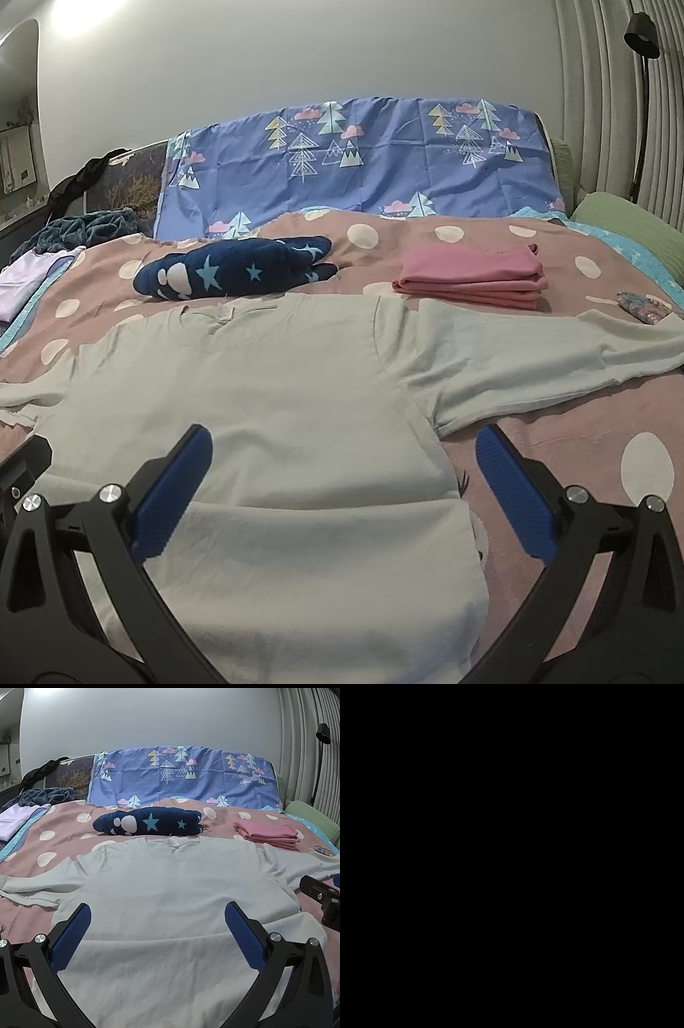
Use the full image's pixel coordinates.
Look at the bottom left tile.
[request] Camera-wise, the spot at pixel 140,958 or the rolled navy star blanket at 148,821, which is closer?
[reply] the spot at pixel 140,958
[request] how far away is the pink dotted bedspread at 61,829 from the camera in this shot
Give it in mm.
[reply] about 533 mm
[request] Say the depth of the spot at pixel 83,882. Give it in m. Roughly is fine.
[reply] about 0.27 m
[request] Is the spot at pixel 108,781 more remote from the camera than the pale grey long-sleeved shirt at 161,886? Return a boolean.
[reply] true
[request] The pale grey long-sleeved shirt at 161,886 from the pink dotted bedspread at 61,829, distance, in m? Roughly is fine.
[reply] about 0.51 m
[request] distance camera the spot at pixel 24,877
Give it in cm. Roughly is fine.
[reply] about 30 cm
